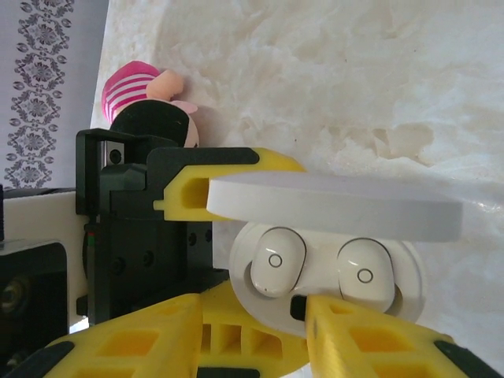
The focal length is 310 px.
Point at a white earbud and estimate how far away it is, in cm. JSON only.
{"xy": [280, 250], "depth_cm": 9.3}
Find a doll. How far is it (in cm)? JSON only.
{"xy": [137, 106], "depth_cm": 30.6}
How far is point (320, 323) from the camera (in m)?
0.08
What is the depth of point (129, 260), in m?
0.12
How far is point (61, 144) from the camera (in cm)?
56.8
